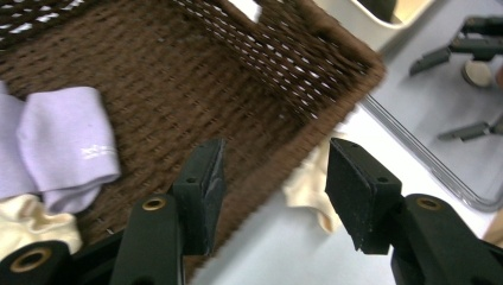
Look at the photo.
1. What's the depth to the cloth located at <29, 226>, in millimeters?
About 171mm from the camera.
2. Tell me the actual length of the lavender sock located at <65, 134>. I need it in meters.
About 0.098m.
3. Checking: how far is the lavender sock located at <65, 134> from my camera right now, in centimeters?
20.0cm from the camera.
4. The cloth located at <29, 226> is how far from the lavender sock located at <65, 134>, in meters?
About 0.068m apart.
